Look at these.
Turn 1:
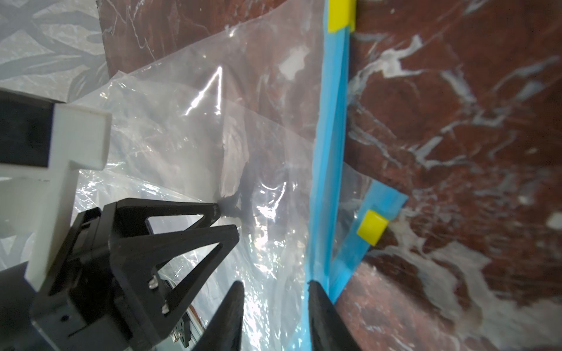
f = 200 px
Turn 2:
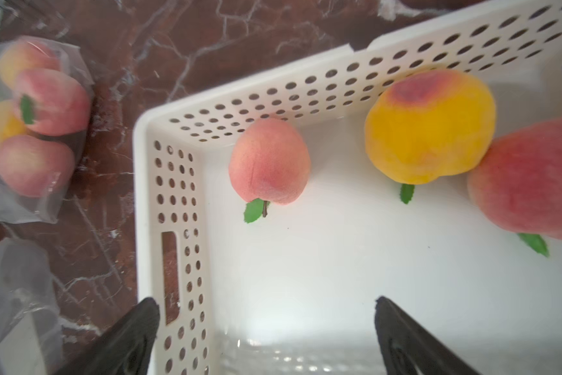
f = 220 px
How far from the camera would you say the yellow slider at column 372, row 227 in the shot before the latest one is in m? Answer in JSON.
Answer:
{"estimate_m": 0.092}
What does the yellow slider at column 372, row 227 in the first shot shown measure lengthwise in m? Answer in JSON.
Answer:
{"estimate_m": 0.014}
